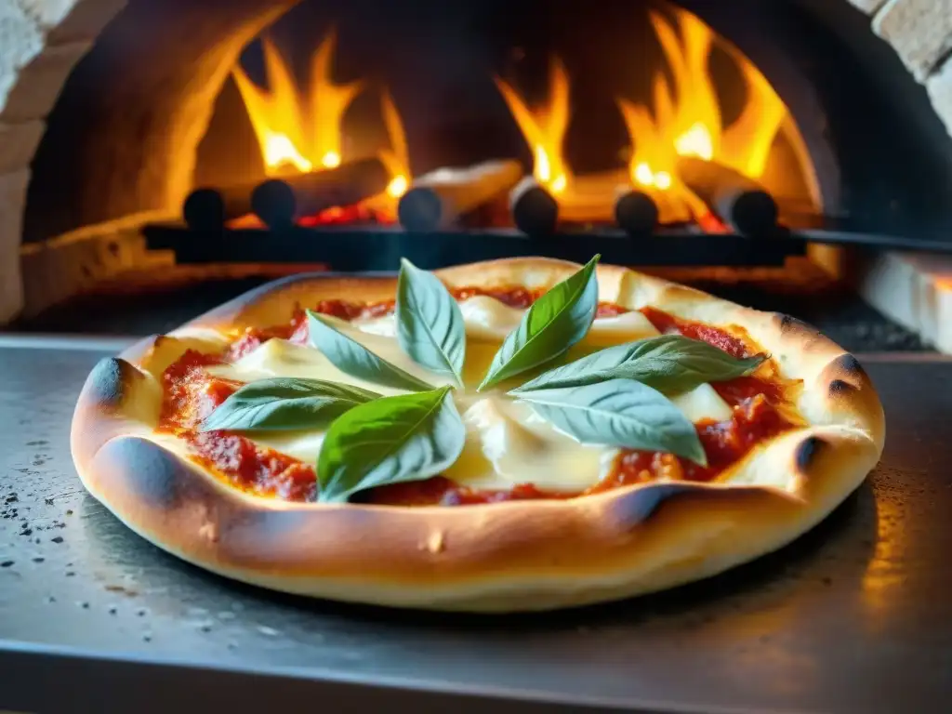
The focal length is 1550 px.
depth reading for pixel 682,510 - 53.3 cm
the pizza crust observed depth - 52.9 cm
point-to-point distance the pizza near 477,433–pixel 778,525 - 12.5 cm
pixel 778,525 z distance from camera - 54.7 cm
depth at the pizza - 60.5 cm
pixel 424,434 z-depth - 56.7 cm
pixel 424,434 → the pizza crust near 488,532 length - 5.4 cm
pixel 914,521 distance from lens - 58.3 cm
